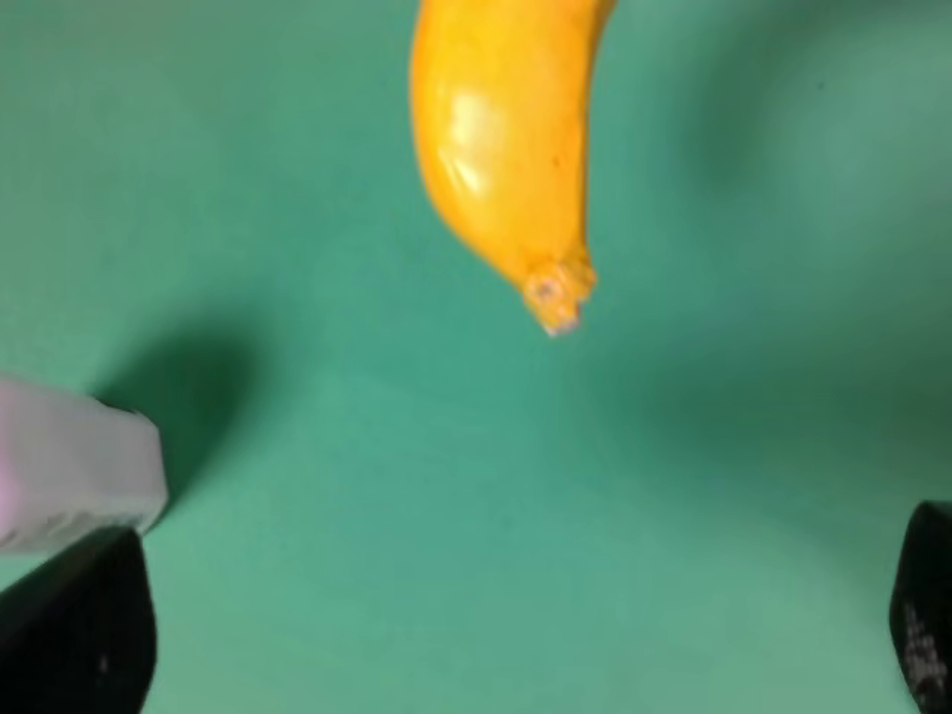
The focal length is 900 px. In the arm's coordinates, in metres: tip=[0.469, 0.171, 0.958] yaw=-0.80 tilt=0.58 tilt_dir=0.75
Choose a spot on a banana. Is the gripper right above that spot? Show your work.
Banana: pixel (500, 67)
Spot straight below the gripper: (486, 545)
Offset right in the image ≈ 0.000 m
Offset up in the image ≈ 0.078 m
Image right, in the arm's axes = (cos(yaw), sin(yaw)) = (cos(-0.80), sin(-0.80)) = (0.697, -0.717)
Image up, in the arm's axes = (-sin(yaw), cos(yaw)) = (0.717, 0.697)
Move = offset right · image right + offset up · image up = 0.000 · (0.697, -0.717) + 0.078 · (0.717, 0.697) = (0.056, 0.054) m
Goal = tip + move = (0.469, 0.171) + (0.056, 0.054) = (0.525, 0.225) m
Length of the move = √(0.056² + 0.054²) = 0.078 m
Lined up (within 0.02 m)? 0.078 ≥ 0.02, so no
